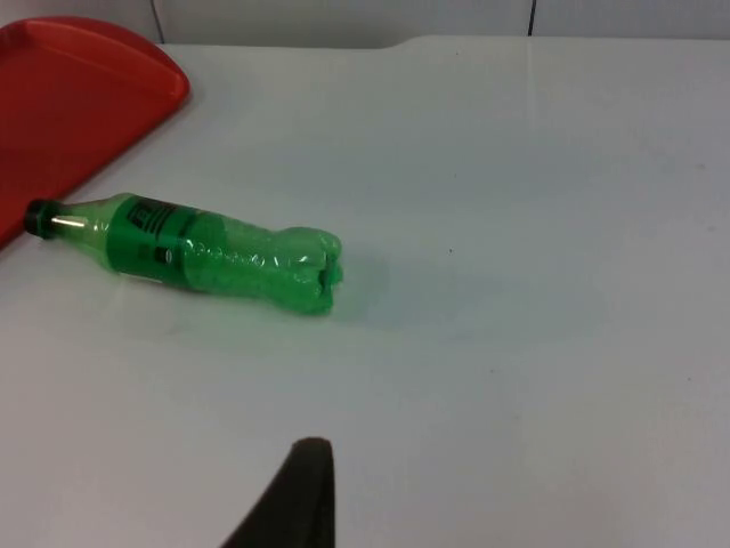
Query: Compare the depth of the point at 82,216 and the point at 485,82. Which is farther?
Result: The point at 485,82.
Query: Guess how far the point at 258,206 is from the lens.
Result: 570 mm.
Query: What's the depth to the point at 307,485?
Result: 95 mm.
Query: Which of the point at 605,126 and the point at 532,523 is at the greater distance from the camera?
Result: The point at 605,126.
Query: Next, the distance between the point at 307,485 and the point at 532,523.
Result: 327 mm.
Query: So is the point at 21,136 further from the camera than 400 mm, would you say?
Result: Yes.
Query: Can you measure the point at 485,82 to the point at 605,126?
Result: 122 mm.
